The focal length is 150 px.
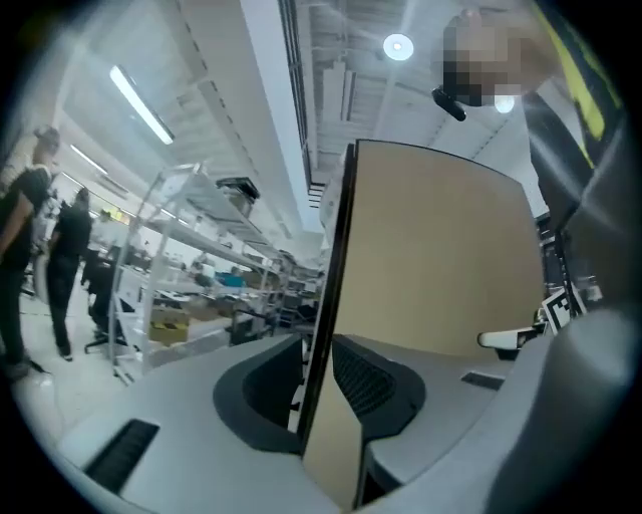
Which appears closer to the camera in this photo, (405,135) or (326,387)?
(326,387)

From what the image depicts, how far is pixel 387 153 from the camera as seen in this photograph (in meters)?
0.51

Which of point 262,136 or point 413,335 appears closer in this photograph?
point 413,335

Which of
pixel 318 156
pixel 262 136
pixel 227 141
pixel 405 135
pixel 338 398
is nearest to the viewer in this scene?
pixel 338 398

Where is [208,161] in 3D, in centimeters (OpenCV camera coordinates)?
(-209.0, -179.4, 212.4)

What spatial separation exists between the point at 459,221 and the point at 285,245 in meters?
3.78

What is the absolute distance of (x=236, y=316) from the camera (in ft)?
6.96

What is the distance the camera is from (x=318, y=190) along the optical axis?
3.62 metres

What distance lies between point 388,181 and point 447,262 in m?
0.34

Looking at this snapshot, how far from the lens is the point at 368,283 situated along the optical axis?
0.40 metres

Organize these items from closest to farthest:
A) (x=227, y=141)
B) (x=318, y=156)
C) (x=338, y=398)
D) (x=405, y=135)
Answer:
(x=338, y=398)
(x=227, y=141)
(x=405, y=135)
(x=318, y=156)

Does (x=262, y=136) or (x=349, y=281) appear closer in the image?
(x=349, y=281)

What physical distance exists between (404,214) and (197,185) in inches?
66.30

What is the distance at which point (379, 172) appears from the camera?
0.49 m

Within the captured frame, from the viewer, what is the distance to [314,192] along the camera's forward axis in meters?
3.63

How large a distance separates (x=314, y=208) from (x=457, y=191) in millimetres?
3434

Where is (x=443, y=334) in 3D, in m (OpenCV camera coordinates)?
(0.346, 0.217, 0.335)

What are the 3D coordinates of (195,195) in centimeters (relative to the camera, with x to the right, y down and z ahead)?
(-137.7, -68.8, 130.0)

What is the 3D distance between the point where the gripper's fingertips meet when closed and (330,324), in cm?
31.4

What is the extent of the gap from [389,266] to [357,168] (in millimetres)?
379

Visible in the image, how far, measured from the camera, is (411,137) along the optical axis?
320.3 centimetres

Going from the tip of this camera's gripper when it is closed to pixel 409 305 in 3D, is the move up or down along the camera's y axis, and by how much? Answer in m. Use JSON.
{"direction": "down", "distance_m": 0.076}

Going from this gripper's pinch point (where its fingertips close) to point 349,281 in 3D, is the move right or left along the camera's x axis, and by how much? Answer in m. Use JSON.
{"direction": "right", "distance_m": 0.068}

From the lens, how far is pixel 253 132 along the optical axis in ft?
3.99

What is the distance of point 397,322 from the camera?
0.36m

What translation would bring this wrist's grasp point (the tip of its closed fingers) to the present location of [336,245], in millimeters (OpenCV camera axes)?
(36, -92, 339)

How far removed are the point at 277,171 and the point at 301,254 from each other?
233.0cm
